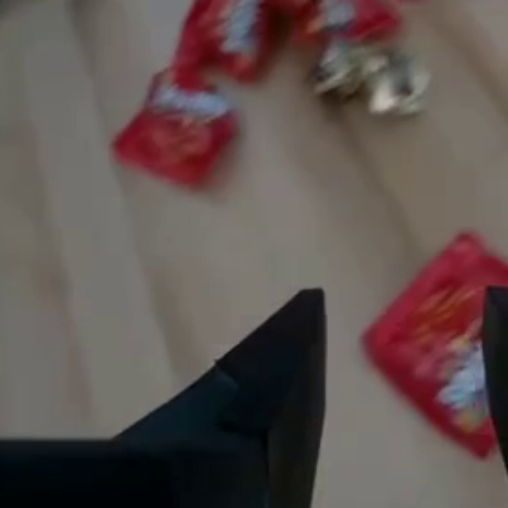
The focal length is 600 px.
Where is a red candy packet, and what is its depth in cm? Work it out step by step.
Pixel: (183, 129)
Edges: (154, 171), (207, 85)
Apparent size = sqrt((207 - 154)^2 + (171 - 85)^2) = 101 px
Real size ≈ 5.9 cm
Depth = focal length * real size / apparent size = 600 * 5.9 / 101 = 35.0 cm
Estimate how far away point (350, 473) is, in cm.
26.0
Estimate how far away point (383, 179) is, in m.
0.317
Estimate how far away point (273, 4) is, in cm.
36.5
